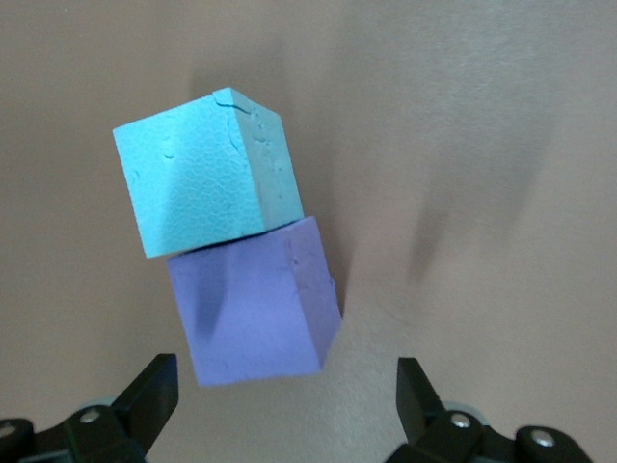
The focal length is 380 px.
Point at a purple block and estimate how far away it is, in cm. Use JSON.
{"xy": [255, 296], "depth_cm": 16.2}
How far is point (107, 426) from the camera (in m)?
0.100
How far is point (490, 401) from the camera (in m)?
0.201
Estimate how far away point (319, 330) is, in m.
0.172
